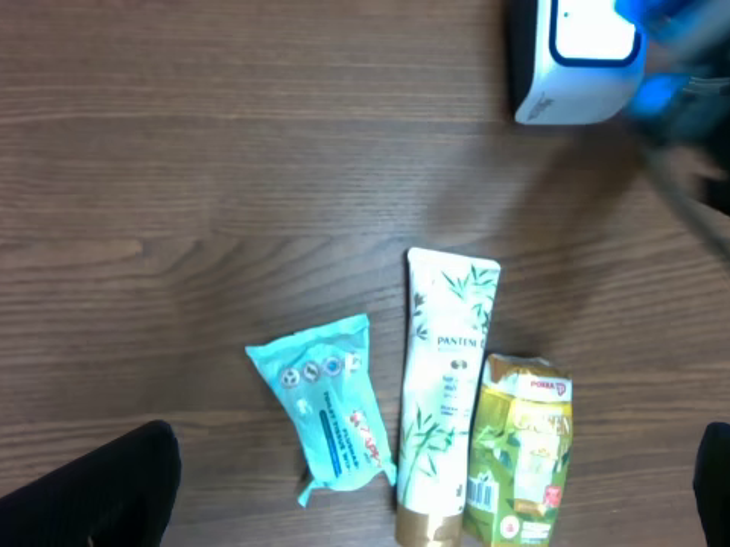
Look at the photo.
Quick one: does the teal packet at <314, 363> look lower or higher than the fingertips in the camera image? The teal packet at <314, 363> is higher in the camera image.
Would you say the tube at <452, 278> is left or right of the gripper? Confirmed: right.
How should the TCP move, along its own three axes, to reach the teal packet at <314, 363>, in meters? You'd move 0.080 meters to the left, 0.134 meters down and 0.210 meters forward.
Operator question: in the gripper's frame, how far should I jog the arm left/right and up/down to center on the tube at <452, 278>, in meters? In the gripper frame, pointing the fingers straight at the tube at <452, 278> calls for a shift of 0.017 meters to the right and 0.095 meters down.
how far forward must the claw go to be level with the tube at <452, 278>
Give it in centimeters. Approx. 26.4 centimeters.
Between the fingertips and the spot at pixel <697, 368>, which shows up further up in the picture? The spot at pixel <697, 368> is further up in the picture.
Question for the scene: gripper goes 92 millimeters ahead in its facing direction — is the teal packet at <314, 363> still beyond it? Yes.
